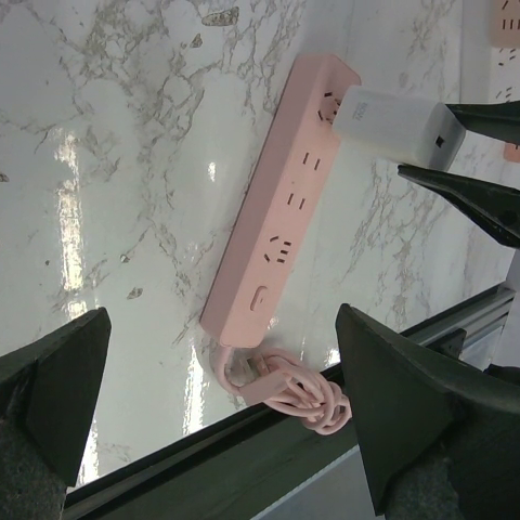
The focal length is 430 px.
<question>Sliding the white USB charger plug straight sideways out of the frame, which way is the shorter trip, left or right?</question>
<answer>right</answer>
<question>If you had to nudge the pink power strip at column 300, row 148 out of the gripper's reach, which direction, right or left, in the camera frame would you nudge it?</question>
<answer>right</answer>
<question>After rotating the photo 90 degrees clockwise, is the white USB charger plug lower or higher than the pink power strip?</question>
<answer>lower</answer>
